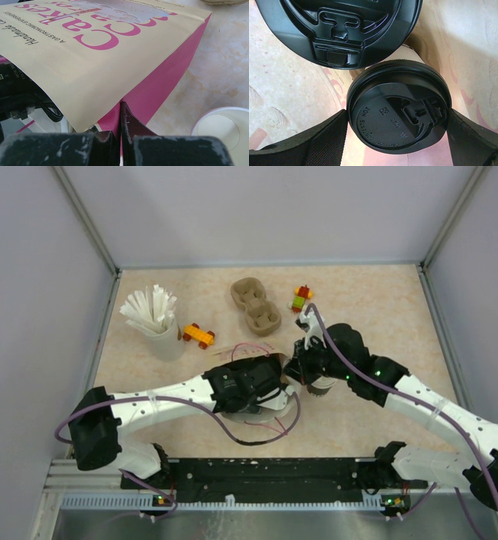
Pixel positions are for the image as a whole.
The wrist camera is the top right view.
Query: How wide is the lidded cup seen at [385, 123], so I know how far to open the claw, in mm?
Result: 78 mm
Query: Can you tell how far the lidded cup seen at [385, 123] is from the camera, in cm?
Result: 13.4 cm
